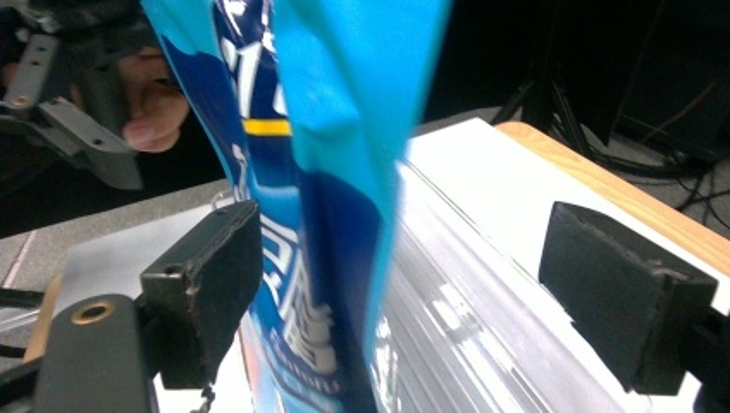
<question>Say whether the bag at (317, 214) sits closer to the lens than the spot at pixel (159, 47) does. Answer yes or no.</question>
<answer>yes</answer>
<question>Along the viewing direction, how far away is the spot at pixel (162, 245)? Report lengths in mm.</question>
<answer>371 millimetres</answer>
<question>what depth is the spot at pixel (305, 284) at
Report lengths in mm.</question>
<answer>106 millimetres</answer>
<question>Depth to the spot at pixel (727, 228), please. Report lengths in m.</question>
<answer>1.117 metres</answer>
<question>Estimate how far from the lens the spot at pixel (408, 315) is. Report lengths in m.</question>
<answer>0.286 metres</answer>
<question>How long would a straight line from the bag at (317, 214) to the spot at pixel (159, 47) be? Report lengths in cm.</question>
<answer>17.5 centimetres</answer>
